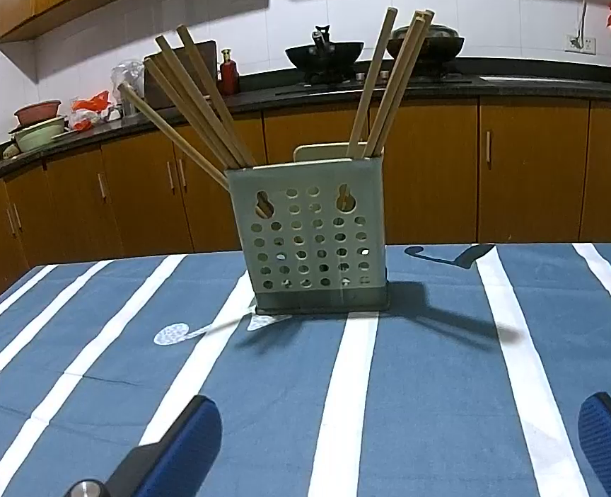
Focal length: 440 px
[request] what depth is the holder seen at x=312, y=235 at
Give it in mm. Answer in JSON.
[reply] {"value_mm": 380}
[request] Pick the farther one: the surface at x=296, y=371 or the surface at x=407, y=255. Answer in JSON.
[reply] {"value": "surface at x=407, y=255"}
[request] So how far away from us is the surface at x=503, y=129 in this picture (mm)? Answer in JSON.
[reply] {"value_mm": 1373}
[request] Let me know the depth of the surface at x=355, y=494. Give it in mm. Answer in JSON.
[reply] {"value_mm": 219}
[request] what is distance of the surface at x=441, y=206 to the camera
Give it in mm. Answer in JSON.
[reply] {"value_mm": 1534}
